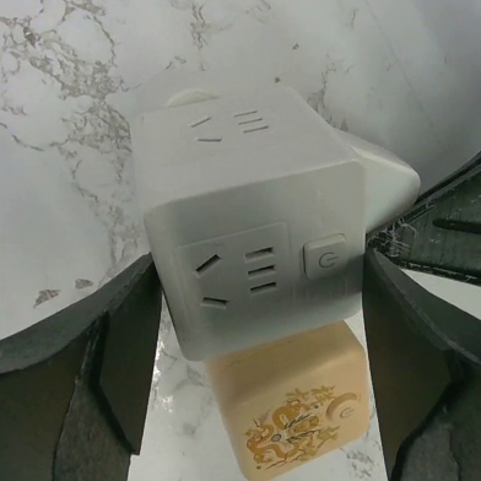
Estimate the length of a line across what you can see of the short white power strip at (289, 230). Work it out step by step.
Actual size ≈ 8.3 cm
Edge pixels: (249, 94), (317, 325)
Size in the image = √((317 − 249)² + (325 − 94)²) = 241 px
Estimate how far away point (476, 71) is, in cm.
29.5
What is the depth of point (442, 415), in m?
0.081
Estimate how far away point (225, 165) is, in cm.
13.0
